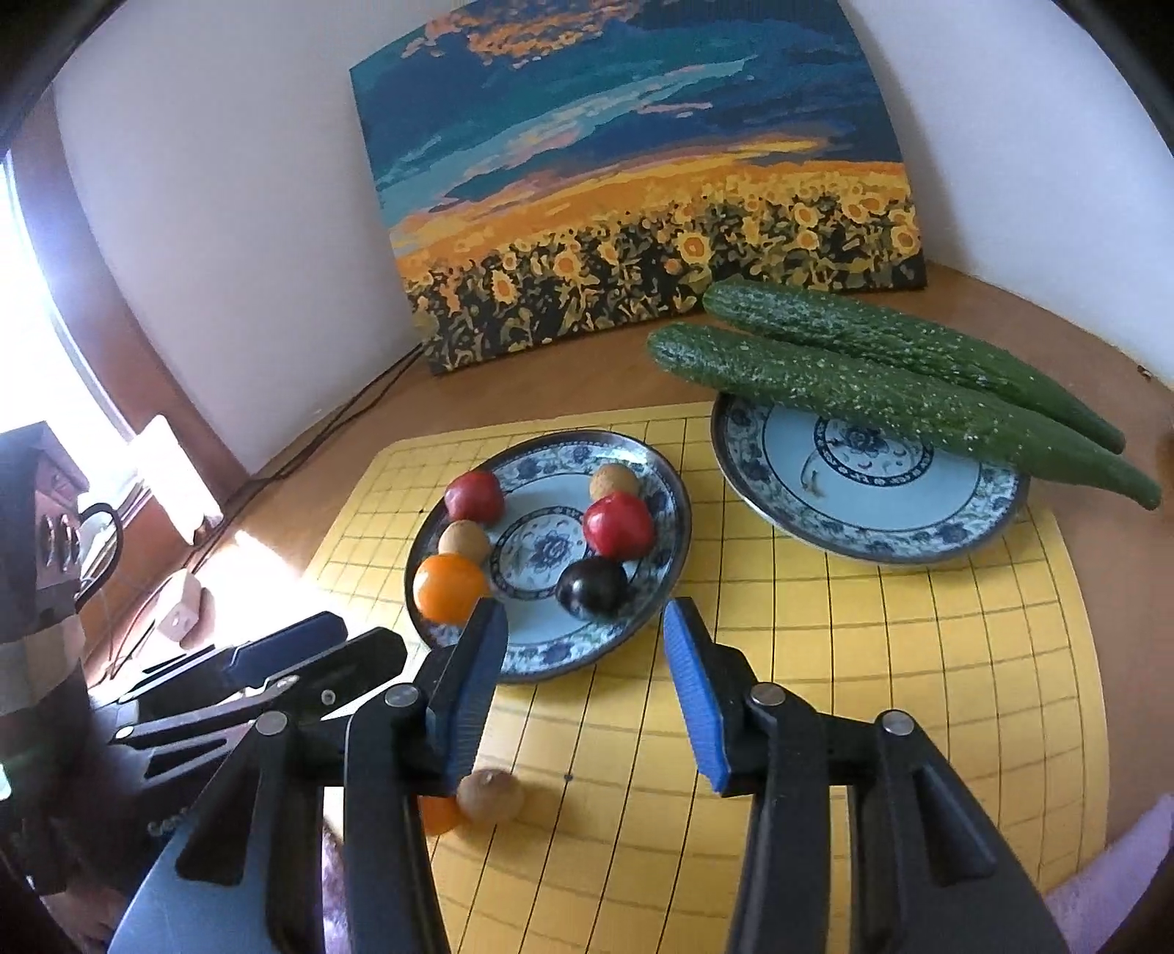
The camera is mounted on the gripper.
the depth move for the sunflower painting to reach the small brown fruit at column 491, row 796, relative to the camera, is closer
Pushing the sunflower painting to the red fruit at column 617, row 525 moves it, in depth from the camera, closer
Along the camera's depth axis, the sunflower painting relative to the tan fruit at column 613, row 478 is farther.
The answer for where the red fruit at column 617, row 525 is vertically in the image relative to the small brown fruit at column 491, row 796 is up.
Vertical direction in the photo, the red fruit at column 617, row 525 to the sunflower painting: up.
